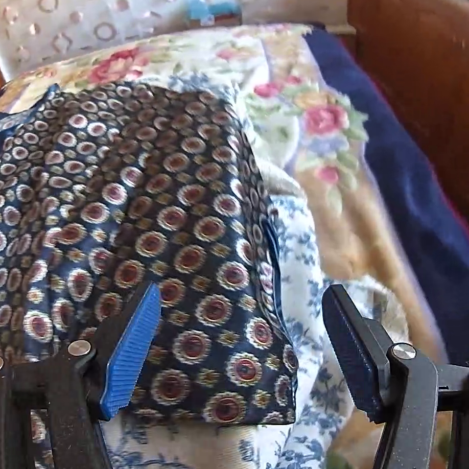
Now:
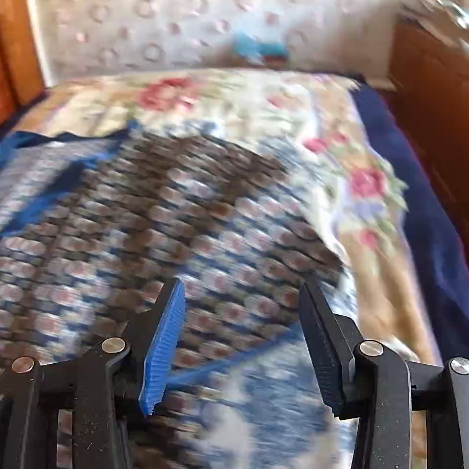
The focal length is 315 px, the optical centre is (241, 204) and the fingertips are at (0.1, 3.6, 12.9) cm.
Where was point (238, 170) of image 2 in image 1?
[135, 106]
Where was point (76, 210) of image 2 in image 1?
out of view
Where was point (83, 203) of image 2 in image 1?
out of view
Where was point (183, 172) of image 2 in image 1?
[85, 118]
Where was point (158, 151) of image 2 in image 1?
[67, 105]
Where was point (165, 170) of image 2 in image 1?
[68, 119]
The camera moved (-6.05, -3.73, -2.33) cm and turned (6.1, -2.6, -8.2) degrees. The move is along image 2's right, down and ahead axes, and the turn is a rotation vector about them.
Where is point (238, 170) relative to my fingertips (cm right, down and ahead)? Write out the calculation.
In image 1: (135, 106)
Lens distortion: too large to triangulate
Estimated depth ~ 28.3 cm
Right of the camera = (x - centre x) * depth / focal length = (238 - 241) * 28.3 / 315 = -0.3 cm
Down from the camera = (y - centre y) * depth / focal length = (170 - 204) * 28.3 / 315 = -3.1 cm
From the fingertips = (right, down, depth) - fingertips = (-0.3, -3.1, 28.3) - (0.1, 3.6, 12.9) = (-0.4, -6.7, 15.4) cm
If I closed now, would that point be between the fingertips? no
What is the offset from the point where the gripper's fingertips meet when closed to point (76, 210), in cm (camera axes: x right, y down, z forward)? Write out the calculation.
In image 1: out of view, so can't triangulate
Estimated depth ~ 24.0 cm
Right of the camera ~ -13.9 cm
Down from the camera ~ 0.5 cm
From the fingertips = (right, down, depth) - fingertips = (-13.9, 0.5, 24.0) - (0.1, 3.6, 12.9) = (-14.0, -3.1, 11.1) cm
If I closed now, would that point be between the fingertips? no
